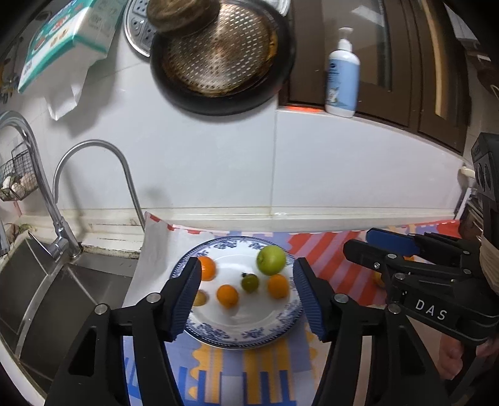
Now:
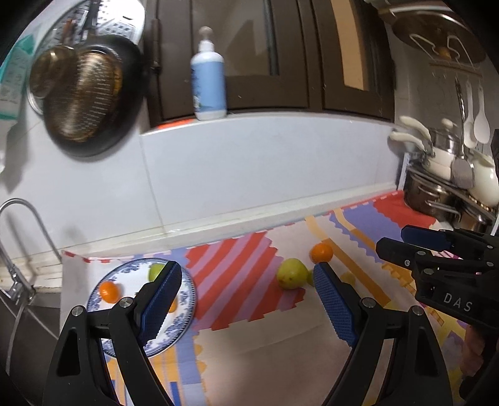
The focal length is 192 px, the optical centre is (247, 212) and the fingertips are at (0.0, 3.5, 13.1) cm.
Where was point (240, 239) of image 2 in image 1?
[339, 234]
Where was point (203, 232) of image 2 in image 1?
[308, 221]
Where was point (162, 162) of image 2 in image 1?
[292, 144]
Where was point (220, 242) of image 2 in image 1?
[322, 234]
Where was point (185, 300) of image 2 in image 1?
[296, 287]
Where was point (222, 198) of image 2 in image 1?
[334, 192]
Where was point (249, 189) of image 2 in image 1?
[357, 189]
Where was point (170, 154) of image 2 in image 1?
[302, 138]
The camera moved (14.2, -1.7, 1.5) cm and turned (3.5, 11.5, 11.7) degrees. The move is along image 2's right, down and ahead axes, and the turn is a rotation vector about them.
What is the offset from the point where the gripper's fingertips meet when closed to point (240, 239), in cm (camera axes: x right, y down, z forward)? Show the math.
Same point in image 1: (339, 234)
Lens distortion: too large to triangulate
Depth: about 39.6 cm
Right of the camera = (x - centre x) * depth / focal length = (240 - 247) * 39.6 / 192 = -1.4 cm
Down from the camera = (y - centre y) * depth / focal length = (239 - 212) * 39.6 / 192 = 5.6 cm
Offset = (right, down, depth) - fingertips = (-1.4, 5.6, 39.6) - (0.0, 3.5, 13.1) = (-1.4, 2.1, 26.5) cm
Would the fingertips close on that exact spot? no
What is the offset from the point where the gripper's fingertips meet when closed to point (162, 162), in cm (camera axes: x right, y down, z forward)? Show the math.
Same point in image 1: (292, 144)
Lens distortion: too large to triangulate
Depth: about 30.9 cm
Right of the camera: about -14.9 cm
Down from the camera: about -8.8 cm
Offset = (right, down, depth) - fingertips = (-14.9, -8.8, 30.9) - (0.0, 3.5, 13.1) = (-14.9, -12.3, 17.8) cm
Would the fingertips close on that exact spot? no
